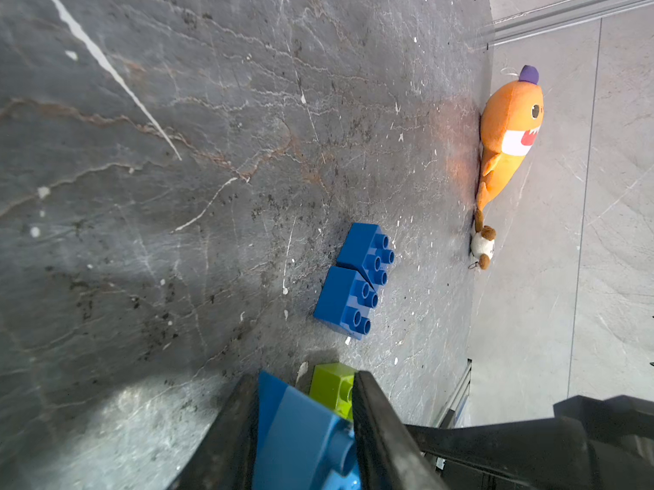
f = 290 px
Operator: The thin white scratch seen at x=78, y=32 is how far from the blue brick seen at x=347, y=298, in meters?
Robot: 0.148 meters.
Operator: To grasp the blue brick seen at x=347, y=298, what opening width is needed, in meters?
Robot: 0.032 meters.
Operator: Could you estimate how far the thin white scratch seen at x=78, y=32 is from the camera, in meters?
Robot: 0.077 meters.
